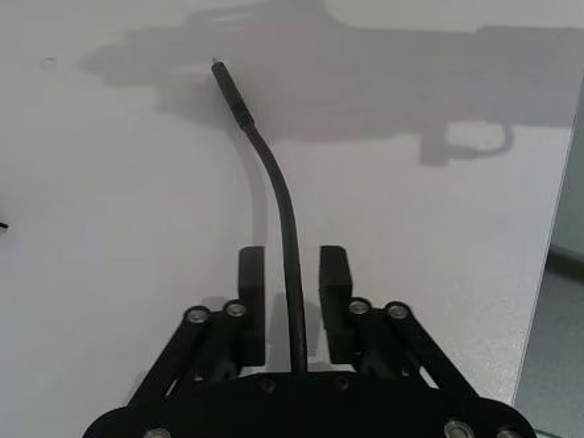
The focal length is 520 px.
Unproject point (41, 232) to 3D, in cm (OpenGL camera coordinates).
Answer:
(-9.9, -0.5, -20.1)

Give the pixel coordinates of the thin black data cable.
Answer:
[273,173]

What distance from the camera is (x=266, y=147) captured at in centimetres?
21.8

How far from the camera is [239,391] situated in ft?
0.376

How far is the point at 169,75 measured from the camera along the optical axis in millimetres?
250

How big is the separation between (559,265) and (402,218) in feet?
3.429

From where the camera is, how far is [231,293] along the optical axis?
7.35 inches

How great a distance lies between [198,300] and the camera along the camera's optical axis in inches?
7.31

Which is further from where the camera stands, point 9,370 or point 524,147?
point 524,147

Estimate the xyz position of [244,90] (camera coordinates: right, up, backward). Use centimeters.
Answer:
(-2.2, 6.0, -24.1)

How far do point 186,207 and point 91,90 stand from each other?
0.088 m

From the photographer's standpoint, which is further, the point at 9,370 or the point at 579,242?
the point at 579,242

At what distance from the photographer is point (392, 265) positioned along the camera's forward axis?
18.9cm

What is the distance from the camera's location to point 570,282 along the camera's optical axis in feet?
3.544

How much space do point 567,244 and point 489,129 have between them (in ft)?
3.094

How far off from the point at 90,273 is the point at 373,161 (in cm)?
12.0

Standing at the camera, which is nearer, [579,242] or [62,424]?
[62,424]

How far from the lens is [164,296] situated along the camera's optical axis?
0.187 meters
